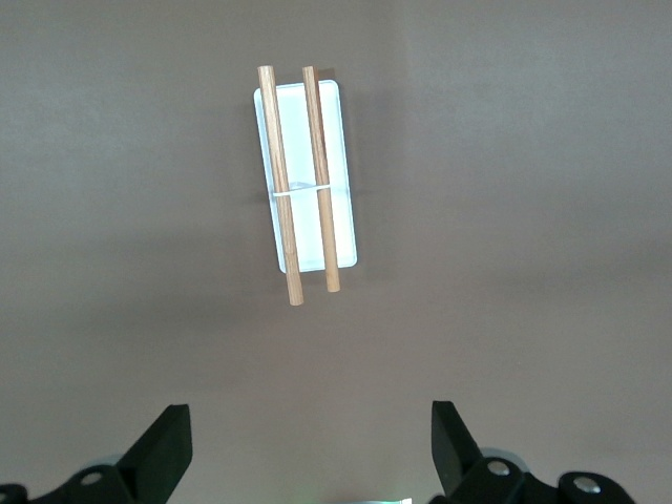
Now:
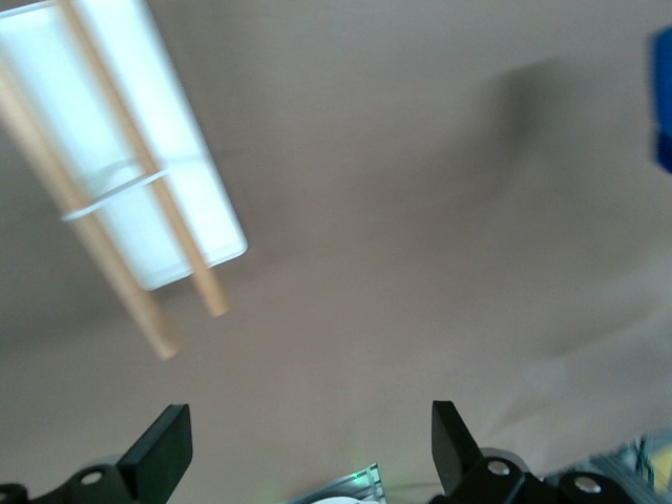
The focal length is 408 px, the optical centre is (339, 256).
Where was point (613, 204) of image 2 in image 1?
out of view
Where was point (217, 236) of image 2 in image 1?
[339, 248]
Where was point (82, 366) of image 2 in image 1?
[218, 319]
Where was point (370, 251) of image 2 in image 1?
[448, 292]
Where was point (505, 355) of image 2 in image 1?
[556, 431]
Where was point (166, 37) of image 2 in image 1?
[346, 113]
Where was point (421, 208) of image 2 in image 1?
[497, 268]
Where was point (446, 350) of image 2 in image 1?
[498, 404]
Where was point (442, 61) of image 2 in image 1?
[532, 160]
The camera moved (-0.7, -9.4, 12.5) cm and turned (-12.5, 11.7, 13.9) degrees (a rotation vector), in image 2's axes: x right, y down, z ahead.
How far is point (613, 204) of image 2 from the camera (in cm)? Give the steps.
Match in image 1: out of view, so can't triangulate
Depth by eye ≈ 53.5 cm
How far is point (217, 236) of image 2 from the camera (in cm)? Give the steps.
Match in image 1: (339, 248)
Lens distortion: small
With the camera's turn undone = (339, 248) rotated by (12.5, -11.7, -13.9) degrees = (241, 167)
Parallax in y = 167 − 236 = -69 px
Pixels from centre = 167 − 256 = -89 px
Depth = (focal length × move down − pixels from centre × move ahead) / parallax = (408 × (-9.4) − (-89) × 12.5) / (-69) = (-3835.2 − (-1112.5)) / (-69) = -2722.7 / (-69) = 39.5 cm
